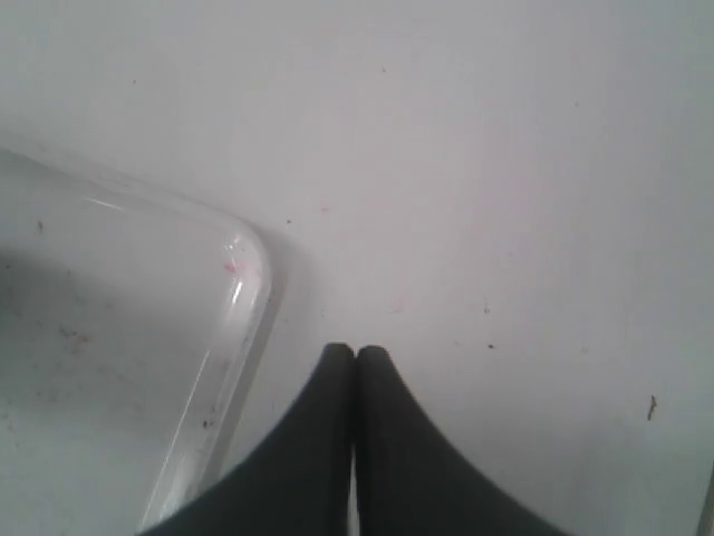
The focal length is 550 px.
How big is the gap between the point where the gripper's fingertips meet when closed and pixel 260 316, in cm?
15.1

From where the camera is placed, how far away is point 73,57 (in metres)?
0.256

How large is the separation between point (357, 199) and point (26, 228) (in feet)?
0.498

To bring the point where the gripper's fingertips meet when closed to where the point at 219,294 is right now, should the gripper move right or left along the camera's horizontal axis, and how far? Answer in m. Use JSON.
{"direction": "left", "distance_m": 0.064}

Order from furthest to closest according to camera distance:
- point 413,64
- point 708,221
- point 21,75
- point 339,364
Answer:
point 708,221 → point 413,64 → point 21,75 → point 339,364

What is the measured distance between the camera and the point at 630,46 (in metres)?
0.321

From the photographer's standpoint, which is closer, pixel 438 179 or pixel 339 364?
pixel 339 364

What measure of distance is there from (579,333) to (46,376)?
265 millimetres

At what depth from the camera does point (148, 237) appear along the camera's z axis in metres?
0.257

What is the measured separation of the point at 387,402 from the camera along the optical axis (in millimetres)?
91

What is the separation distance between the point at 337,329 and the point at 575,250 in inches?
5.47

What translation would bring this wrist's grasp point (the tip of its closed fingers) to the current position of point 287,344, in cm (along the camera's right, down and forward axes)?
(-3.2, 1.8, 14.8)

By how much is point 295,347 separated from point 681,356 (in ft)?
0.719

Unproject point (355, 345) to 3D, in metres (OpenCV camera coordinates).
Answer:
(0.000, 0.052, 0.275)

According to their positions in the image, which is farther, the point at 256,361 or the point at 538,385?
the point at 538,385

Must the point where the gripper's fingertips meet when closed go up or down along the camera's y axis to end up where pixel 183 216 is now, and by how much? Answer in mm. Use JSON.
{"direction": "up", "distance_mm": 44}

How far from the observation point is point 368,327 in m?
0.277

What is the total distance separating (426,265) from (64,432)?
0.185 m

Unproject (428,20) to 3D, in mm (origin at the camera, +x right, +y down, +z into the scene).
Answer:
(40, -118, 295)

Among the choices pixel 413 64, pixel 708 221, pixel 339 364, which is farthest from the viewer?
pixel 708 221

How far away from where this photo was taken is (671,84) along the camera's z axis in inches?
12.78

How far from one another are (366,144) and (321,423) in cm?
21.4

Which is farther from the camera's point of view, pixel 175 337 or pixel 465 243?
pixel 465 243

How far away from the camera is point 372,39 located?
0.288 m

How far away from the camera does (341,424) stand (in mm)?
89

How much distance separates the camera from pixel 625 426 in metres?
0.304

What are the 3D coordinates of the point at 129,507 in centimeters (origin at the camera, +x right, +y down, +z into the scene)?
(-10.1, 11.9, 24.9)
